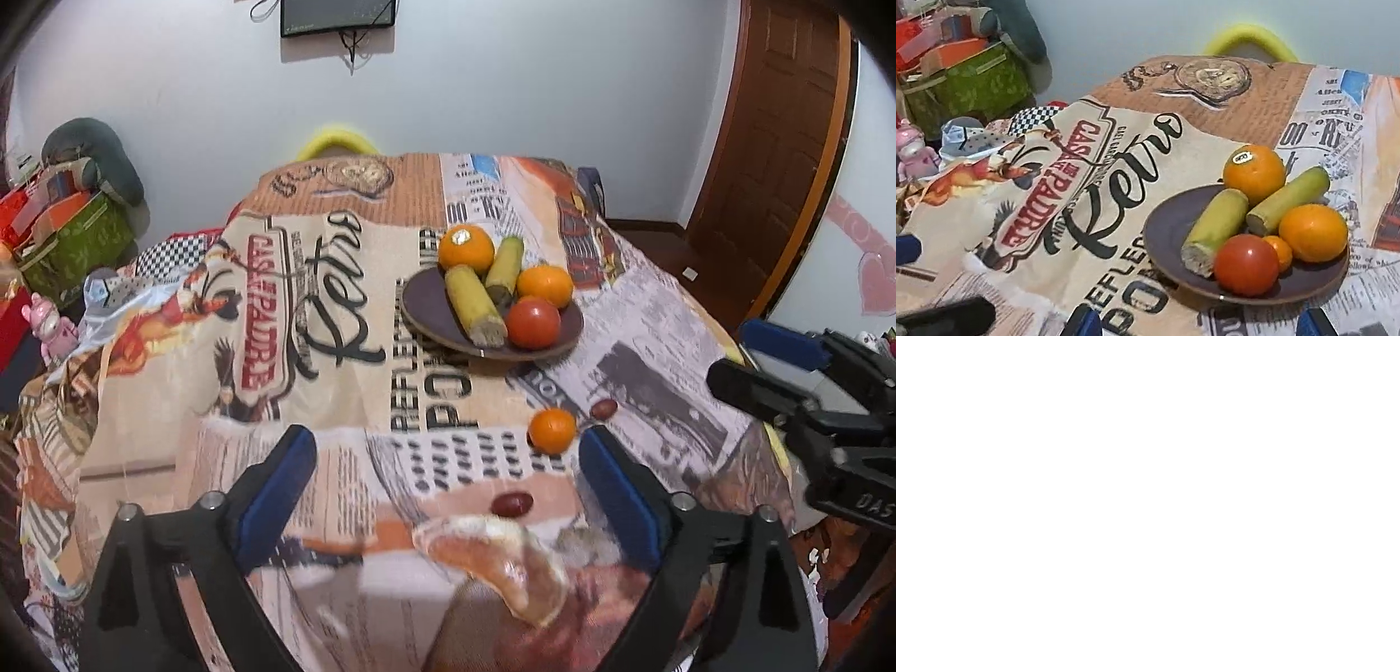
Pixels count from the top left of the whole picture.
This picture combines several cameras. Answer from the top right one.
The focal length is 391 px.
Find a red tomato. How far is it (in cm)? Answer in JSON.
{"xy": [1246, 265], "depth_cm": 29.1}
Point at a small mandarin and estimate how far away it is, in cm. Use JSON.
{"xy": [1279, 251], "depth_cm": 32.4}
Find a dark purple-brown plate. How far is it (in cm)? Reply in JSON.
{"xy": [1171, 239], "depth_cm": 37.4}
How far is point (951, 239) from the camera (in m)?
0.40
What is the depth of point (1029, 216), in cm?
42.9
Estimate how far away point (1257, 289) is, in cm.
29.3
